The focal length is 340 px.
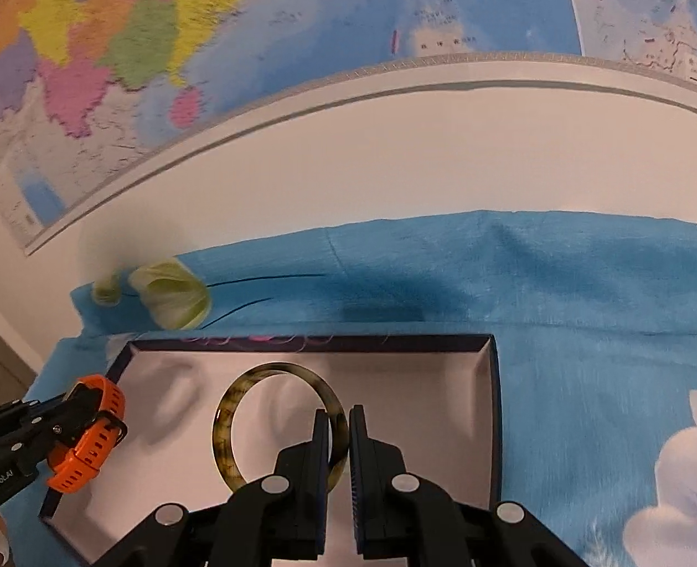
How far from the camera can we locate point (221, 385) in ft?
0.732

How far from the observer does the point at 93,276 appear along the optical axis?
401 millimetres

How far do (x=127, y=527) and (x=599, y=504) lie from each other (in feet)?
0.929

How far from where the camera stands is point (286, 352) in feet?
0.693

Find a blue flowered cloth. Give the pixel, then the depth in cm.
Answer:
(610, 340), 16.3 cm

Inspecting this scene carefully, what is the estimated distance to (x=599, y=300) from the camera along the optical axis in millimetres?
199

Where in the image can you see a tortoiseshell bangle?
(224,428)

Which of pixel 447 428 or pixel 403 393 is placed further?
pixel 403 393

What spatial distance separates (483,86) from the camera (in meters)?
0.173

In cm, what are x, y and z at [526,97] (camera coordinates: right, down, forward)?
(10.9, -12.0, 16.8)

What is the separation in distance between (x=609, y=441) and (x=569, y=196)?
0.162 meters

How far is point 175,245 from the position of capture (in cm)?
32.1

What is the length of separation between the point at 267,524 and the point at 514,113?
9.26 inches

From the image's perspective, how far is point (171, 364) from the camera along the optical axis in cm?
25.3

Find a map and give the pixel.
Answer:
(222,35)

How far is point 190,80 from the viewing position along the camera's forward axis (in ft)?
0.666

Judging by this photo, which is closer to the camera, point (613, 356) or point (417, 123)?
point (613, 356)

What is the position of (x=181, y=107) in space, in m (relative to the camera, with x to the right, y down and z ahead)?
(-0.127, -0.144, 0.220)

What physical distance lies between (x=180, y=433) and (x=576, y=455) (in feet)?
0.815

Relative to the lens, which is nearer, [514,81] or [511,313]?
[514,81]
